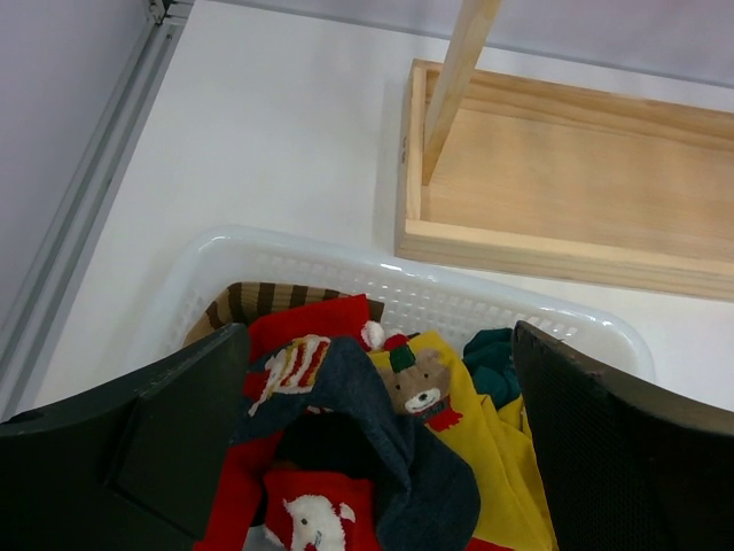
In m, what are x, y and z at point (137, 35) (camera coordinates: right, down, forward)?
(-0.302, -0.308, 0.566)

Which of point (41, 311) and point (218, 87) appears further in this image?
point (218, 87)

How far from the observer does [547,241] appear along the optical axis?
420 mm

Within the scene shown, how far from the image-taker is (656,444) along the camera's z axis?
0.231ft

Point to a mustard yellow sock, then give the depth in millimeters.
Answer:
(505, 459), 280 millimeters

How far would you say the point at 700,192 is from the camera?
1.776 feet

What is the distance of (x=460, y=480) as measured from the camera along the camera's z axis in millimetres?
272

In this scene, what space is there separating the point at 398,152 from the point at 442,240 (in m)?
0.154

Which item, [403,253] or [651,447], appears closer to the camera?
[651,447]

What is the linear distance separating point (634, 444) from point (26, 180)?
1.680 feet

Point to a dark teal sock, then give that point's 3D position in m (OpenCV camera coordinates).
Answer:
[496,356], at (0.094, 0.061, 0.344)

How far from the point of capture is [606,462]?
0.284ft

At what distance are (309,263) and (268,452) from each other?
5.20 inches

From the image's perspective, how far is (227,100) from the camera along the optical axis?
516 mm

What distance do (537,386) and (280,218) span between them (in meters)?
0.367

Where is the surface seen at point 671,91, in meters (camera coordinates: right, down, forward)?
(0.428, -0.265, 0.635)

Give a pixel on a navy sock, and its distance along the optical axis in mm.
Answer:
[396,431], 284 mm

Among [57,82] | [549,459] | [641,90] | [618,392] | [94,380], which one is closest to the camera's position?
[618,392]

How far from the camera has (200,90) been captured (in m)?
0.518

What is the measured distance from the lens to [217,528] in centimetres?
25.7
